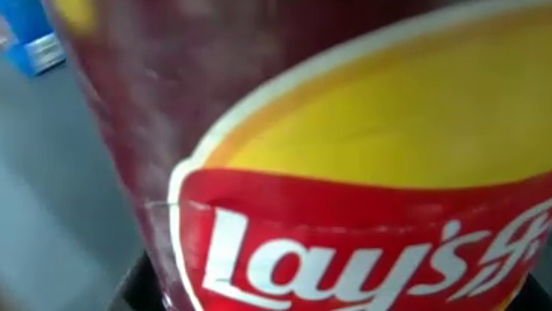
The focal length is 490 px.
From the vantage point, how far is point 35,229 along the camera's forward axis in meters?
0.35

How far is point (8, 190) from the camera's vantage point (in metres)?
0.38

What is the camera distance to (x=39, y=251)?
339 millimetres

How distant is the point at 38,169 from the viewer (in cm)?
38.8

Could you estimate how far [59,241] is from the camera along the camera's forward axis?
0.34 m

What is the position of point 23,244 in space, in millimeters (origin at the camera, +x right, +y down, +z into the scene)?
(-178, 63, 343)

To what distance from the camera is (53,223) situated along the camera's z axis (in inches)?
13.91

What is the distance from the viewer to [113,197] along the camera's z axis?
37.0 centimetres

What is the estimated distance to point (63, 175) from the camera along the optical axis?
0.38m

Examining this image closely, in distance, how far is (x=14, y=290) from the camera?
321 millimetres
